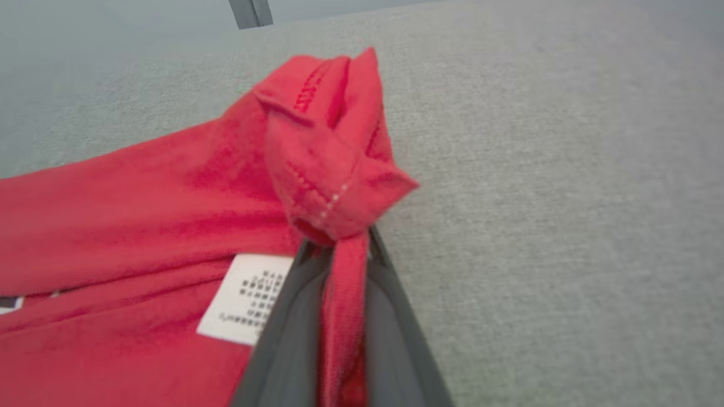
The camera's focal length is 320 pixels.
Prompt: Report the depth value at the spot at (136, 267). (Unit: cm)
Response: Roughly 11.3 cm.

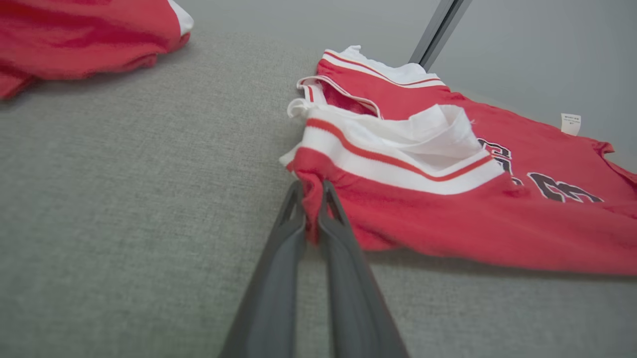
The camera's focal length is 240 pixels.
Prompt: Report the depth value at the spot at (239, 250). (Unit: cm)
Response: Roughly 12.3 cm.

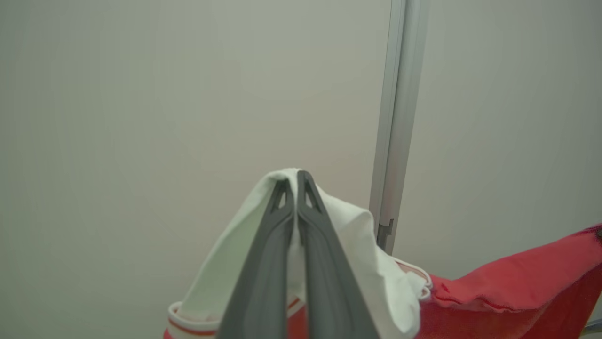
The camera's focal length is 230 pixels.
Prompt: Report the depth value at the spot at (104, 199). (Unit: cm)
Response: Roughly 31.9 cm.

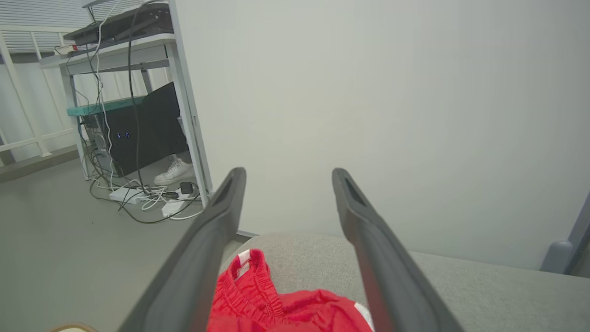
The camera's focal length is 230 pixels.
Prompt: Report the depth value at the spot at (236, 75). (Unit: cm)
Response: Roughly 62.1 cm.

